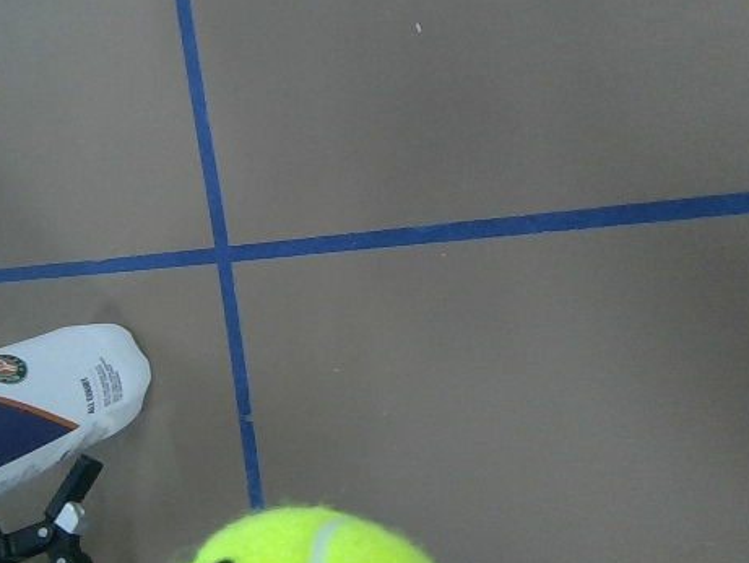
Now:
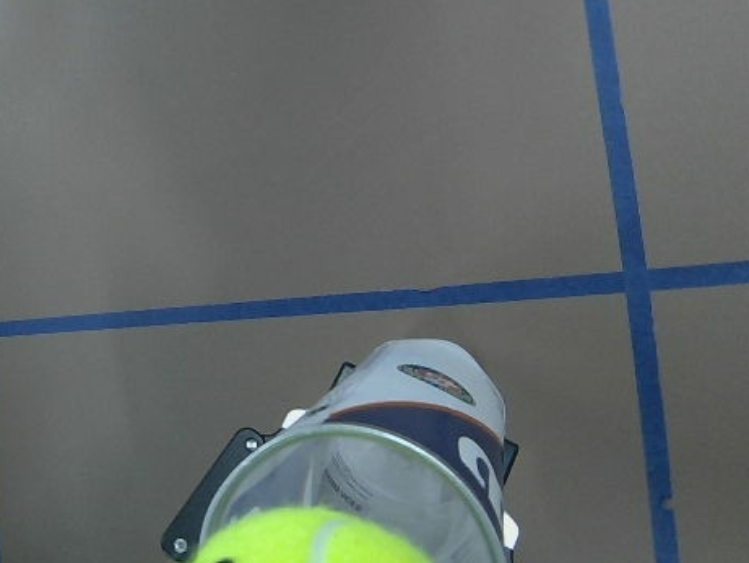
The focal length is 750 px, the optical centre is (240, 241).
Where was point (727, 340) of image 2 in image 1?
[278, 299]
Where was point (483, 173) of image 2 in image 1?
[128, 172]
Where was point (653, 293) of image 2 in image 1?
[233, 264]
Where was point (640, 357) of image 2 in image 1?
[228, 311]
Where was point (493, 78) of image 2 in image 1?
[130, 99]
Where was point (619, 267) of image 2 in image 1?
[212, 244]
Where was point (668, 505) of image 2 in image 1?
[249, 418]
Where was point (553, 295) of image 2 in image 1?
[174, 265]
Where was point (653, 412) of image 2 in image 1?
[237, 351]
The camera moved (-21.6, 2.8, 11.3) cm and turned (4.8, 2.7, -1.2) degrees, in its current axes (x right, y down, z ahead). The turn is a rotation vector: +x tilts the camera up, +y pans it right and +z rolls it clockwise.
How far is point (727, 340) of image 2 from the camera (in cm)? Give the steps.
In image 1: (278, 299)
Lens distortion: small
With the camera's turn undone = (278, 299) rotated by (-4.8, -2.7, 1.2) degrees = (241, 363)
Disparity in x = 241 − 727 = -486 px
Pixels from centre = 241 − 240 = 1 px
Depth = (focal length × move right − pixels from centre × move ahead) ÷ disparity = (750 × (-21.6) − 1 × 11.3) ÷ (-486) = (-16200 − 11.3) ÷ (-486) = -16211.3 ÷ (-486) = 33.4 cm
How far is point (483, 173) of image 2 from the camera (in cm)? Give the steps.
In image 1: (128, 172)
Lens distortion: small
With the camera's turn undone = (128, 172) rotated by (-4.8, -2.7, 1.2) degrees = (93, 232)
Disparity in x = 93 − 483 = -390 px
Pixels from centre = 93 − 240 = -147 px
Depth = (focal length × move right − pixels from centre × move ahead) ÷ disparity = (750 × (-21.6) − (-147) × 11.3) ÷ (-390) = (-16200 − (-1661.1)) ÷ (-390) = -14538.9 ÷ (-390) = 37.3 cm
